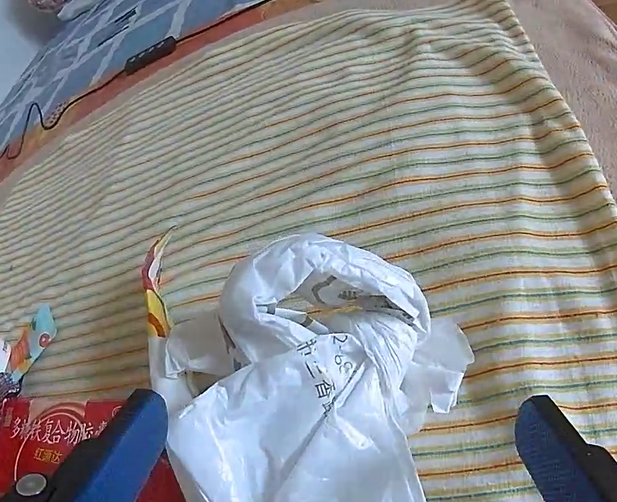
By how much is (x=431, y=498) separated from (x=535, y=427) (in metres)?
0.063

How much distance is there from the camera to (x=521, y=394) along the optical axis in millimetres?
139

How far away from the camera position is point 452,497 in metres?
0.130

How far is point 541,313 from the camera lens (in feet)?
0.497

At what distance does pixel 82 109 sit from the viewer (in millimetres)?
473

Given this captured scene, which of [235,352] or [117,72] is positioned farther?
[117,72]

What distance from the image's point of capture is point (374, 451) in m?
0.127

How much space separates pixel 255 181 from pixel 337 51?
0.111 m

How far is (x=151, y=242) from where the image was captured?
0.254 meters

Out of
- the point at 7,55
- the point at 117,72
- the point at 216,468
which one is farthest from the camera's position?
the point at 7,55

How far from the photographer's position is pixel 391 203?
20.1 centimetres

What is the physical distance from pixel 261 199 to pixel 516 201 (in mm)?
128

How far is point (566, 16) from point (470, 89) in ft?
0.379

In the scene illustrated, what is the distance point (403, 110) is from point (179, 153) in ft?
0.494

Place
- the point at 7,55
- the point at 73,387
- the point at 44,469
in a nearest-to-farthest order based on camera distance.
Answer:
the point at 44,469
the point at 73,387
the point at 7,55

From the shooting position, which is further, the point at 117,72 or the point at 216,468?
the point at 117,72

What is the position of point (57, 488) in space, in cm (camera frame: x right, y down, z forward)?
(-4.9, 4.4, 6.6)

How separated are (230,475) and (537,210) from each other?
15.9 centimetres

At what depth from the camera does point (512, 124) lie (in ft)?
0.658

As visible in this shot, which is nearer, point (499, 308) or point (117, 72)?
point (499, 308)

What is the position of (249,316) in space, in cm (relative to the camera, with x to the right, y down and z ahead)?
(-1.8, 2.0, 13.3)

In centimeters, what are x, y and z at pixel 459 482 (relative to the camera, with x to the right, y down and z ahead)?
(5.1, 8.0, 13.2)

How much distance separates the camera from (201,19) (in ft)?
1.698
